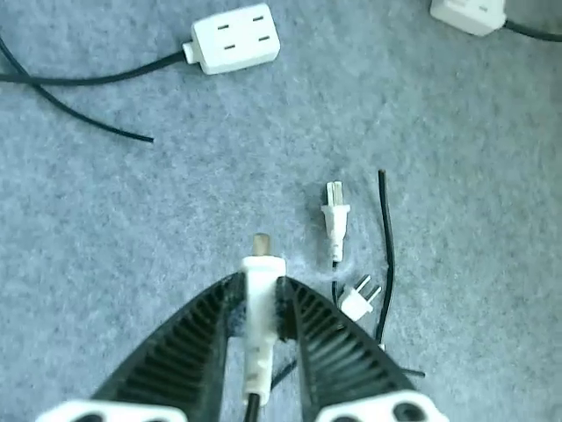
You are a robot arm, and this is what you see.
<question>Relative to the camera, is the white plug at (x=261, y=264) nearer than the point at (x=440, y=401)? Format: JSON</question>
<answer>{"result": true}</answer>
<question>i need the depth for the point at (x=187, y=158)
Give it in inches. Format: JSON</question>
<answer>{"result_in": 9.9}</answer>
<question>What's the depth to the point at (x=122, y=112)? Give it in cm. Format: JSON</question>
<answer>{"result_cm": 23.9}</answer>
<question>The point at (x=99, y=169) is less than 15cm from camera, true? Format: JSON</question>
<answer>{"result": false}</answer>
